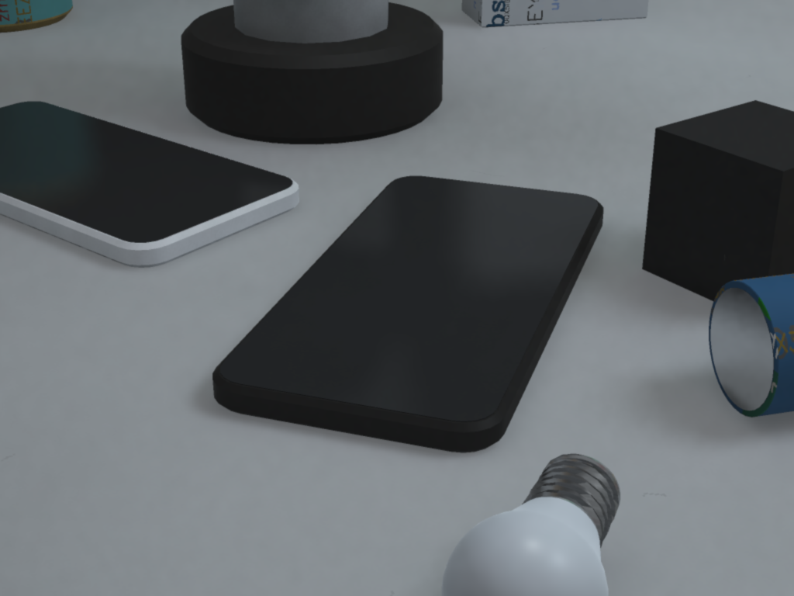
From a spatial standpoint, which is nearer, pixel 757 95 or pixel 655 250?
pixel 655 250

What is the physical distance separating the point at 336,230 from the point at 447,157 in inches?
3.15

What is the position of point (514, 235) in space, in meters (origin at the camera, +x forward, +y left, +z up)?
(0.380, -0.036, 0.019)

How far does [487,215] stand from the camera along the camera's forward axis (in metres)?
0.395

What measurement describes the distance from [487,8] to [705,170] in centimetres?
31.9

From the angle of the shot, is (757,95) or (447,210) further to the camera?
(757,95)

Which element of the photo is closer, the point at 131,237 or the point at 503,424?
the point at 503,424

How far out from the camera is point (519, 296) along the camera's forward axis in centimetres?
34.3

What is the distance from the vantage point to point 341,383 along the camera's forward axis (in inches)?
11.79

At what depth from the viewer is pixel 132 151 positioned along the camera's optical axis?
1.475 ft

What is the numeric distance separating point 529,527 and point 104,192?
245mm

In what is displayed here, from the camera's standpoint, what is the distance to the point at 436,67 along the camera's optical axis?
500 mm

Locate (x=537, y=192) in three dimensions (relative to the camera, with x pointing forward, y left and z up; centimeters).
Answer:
(41.3, -4.7, 3.5)

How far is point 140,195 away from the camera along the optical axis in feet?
1.348

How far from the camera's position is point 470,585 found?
0.689ft

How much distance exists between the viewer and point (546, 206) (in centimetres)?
40.1

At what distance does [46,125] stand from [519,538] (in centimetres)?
32.6
